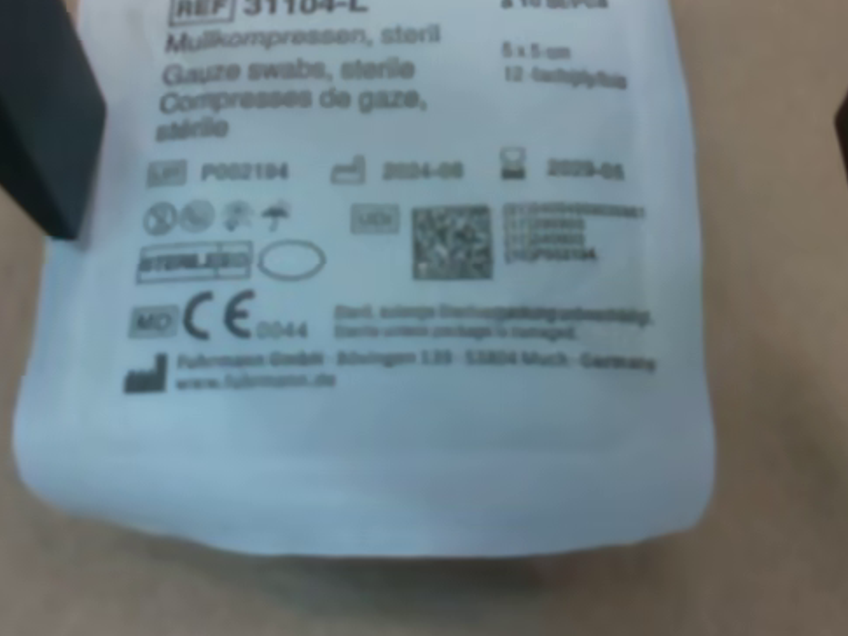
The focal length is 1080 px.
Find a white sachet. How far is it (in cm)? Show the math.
Position in the image: (369, 191)
Opposite edges: (88, 219), (696, 179)
Size in pixels = sqrt((696 - 88)^2 + (219 - 179)^2) = 609 px
Actual size ≈ 6.8 cm
Distance = focal length * actual size / size in pixels = 1080 * 6.8 / 609 = 12.1 cm
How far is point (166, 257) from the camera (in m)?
0.116
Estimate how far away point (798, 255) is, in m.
0.147
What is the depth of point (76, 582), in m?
0.127
